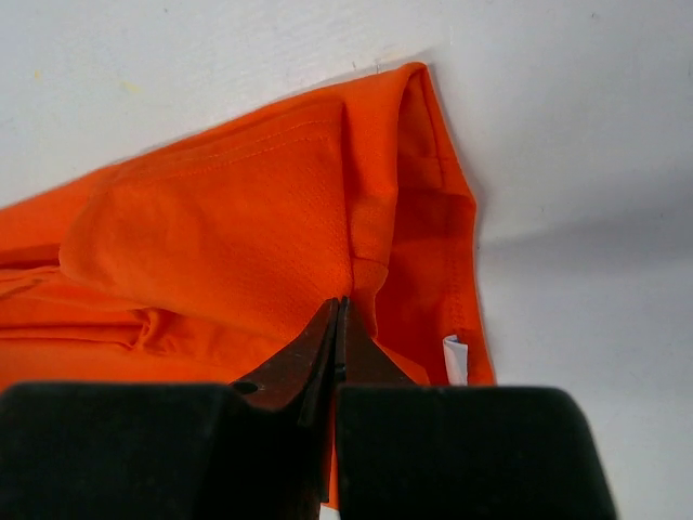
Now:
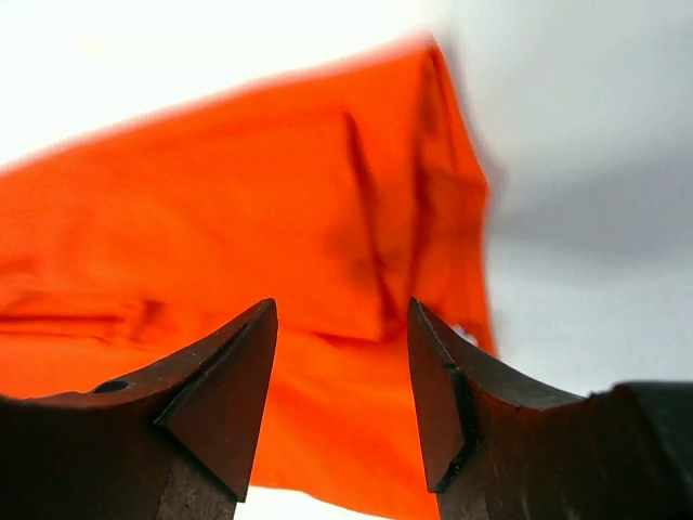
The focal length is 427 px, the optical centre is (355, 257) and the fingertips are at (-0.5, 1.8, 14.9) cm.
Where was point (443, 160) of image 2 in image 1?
[430, 176]
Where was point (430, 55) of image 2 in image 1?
[417, 76]
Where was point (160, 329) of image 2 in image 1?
[175, 336]
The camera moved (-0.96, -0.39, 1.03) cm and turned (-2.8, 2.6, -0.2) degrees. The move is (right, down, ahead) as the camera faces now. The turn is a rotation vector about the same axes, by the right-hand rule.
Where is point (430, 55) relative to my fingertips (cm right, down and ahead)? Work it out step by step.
In image 1: (417, 76)
Lens distortion: small
Without the rotation = (417, 76) rotated by (2.8, -2.6, 0.2) degrees = (399, 52)
Shift in x = 399 - 430 = -31 px
Pixels from centre = 399 - 355 = 44 px
Depth = (focal length * move right - pixels from centre * move ahead) / shift = (427 * (-0.96) - 44 * 1.03) / (-31) = (-409.92 - 45.32) / (-31) = -455.24 / (-31) = 14.7 cm
Right of the camera = (x - centre x) * depth / focal length = (430 - 355) * 14.7 / 427 = 2.6 cm
Down from the camera = (y - centre y) * depth / focal length = (55 - 257) * 14.7 / 427 = -7.0 cm
Offset = (right, down, depth) - fingertips = (2.6, -7.0, 14.7) - (-0.5, 1.8, 14.9) = (3.1, -8.8, -0.2) cm
Between the fingers? no
